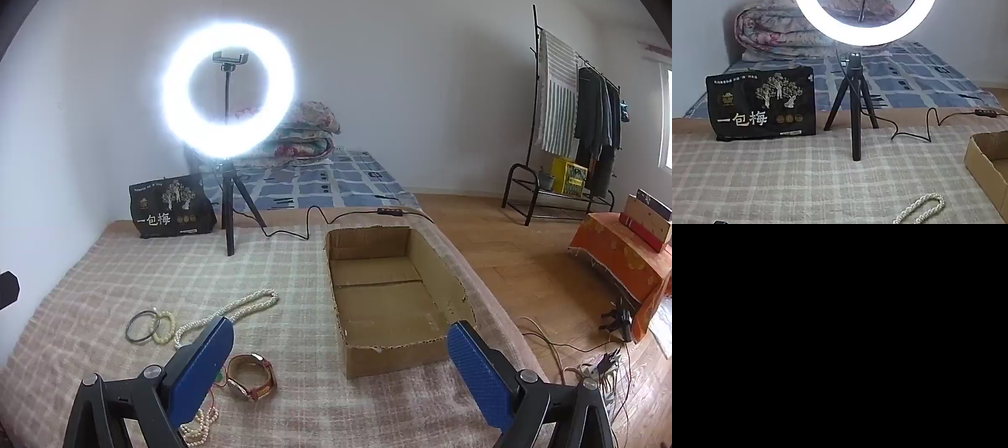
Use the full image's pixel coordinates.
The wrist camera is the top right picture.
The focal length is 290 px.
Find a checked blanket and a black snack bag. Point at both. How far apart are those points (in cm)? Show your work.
Checked blanket: at (768, 186), depth ≈ 47.9 cm
Black snack bag: at (760, 103), depth ≈ 58.8 cm
Offset across the image ≈ 16.5 cm
Depth offset = 58.8 - 47.9 = 10.9 cm
Straight-line distance = sqrt(offset across the image^2 + depth offset^2) = sqrt(16.5^2 + 10.9^2) = 19.8 cm
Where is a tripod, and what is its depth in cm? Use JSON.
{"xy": [859, 92], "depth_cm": 55.9}
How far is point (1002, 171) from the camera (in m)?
0.515
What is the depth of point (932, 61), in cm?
131.4
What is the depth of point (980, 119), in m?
0.725
